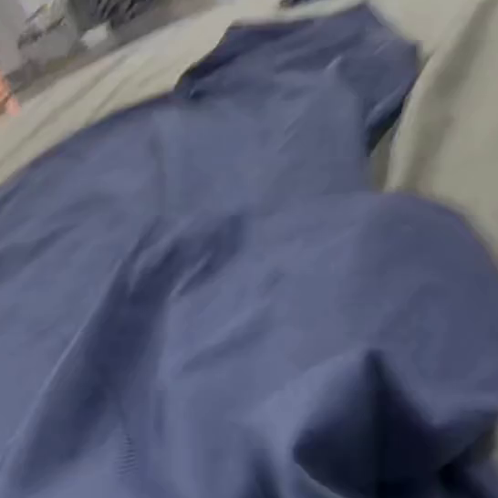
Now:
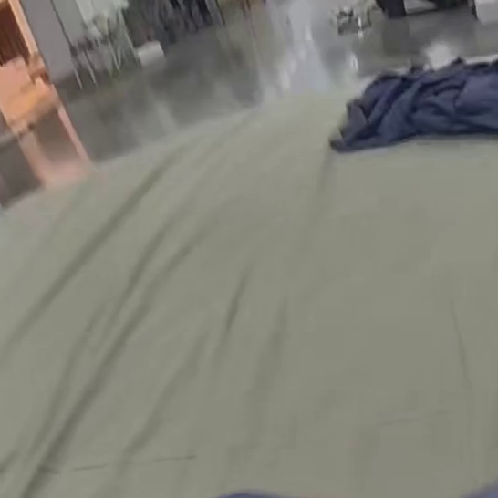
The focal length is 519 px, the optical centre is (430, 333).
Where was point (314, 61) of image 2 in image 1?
hidden
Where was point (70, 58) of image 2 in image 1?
[17, 53]
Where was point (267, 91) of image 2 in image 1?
hidden
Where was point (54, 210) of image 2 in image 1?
[17, 119]
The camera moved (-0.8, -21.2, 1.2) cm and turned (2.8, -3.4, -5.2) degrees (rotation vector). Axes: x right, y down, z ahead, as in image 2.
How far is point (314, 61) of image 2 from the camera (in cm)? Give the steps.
In image 1: hidden, so can't triangulate
Depth by eye ≈ 303.3 cm
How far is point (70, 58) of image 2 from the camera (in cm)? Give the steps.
In image 1: (17, 53)
Lens distortion: too large to triangulate
Depth by eye ≈ 523.8 cm
